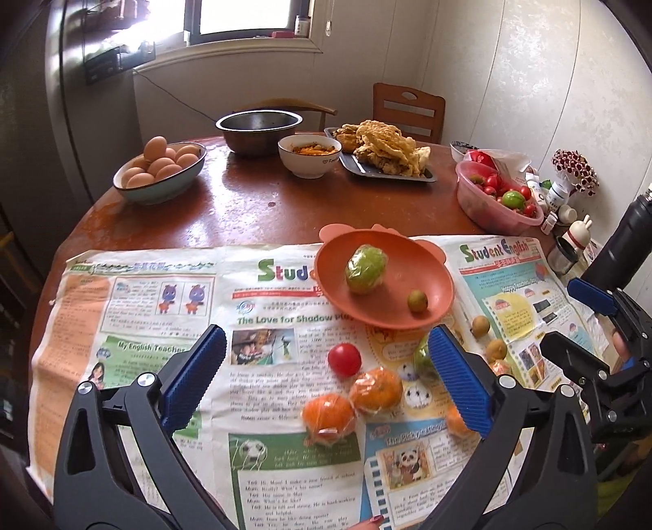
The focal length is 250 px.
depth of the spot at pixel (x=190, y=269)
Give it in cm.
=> The camera is 26.0 centimetres from the spot at pixel (x=190, y=269).
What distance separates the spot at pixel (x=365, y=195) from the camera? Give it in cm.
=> The camera is 41.6 centimetres from the spot at pixel (x=365, y=195).
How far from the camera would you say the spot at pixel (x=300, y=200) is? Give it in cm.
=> Depth: 38.2 centimetres.
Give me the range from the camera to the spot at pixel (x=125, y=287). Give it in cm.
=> Roughly 22.9 centimetres.
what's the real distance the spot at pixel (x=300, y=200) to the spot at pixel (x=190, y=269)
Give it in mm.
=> That's roughly 198 millimetres.
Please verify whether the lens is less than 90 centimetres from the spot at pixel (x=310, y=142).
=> Yes.
